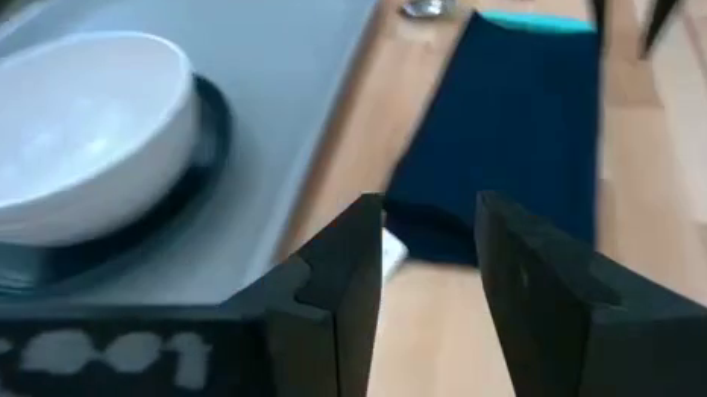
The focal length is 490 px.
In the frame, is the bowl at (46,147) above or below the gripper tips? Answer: above
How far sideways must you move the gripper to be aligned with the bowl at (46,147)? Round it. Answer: left: 9 inches
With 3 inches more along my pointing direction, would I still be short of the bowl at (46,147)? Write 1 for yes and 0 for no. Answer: 1
